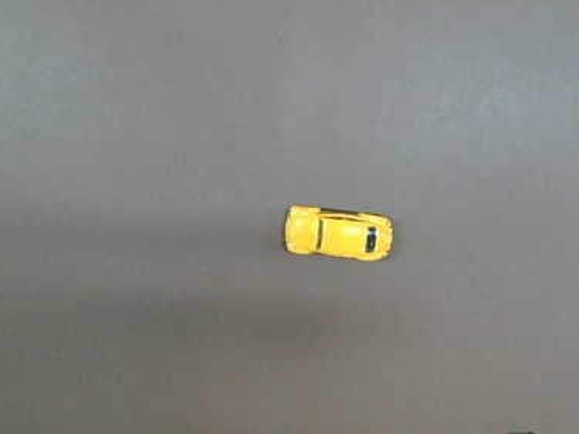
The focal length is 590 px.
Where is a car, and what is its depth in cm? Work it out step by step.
Position in the image: (350, 234)
Endpoints: (284, 228), (392, 238)
Apparent size = sqrt((392 - 284)**2 + (238 - 228)**2) = 108 px
Real size ~ 10.4 cm
Depth = focal length * real size / apparent size = 590 * 10.4 / 108 = 56.8 cm
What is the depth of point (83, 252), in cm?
61.2
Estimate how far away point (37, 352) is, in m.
0.63
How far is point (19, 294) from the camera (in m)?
0.62
